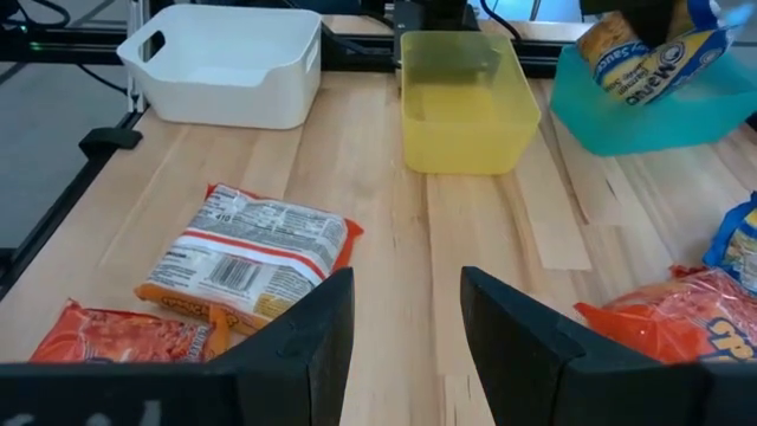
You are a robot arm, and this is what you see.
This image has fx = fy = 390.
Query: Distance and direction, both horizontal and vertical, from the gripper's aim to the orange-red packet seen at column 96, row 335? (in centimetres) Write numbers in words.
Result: eighteen centimetres to the left / nine centimetres down
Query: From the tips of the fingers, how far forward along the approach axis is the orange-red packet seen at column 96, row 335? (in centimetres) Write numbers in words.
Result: ten centimetres
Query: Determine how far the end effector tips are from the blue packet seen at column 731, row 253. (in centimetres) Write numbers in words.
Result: thirty-two centimetres
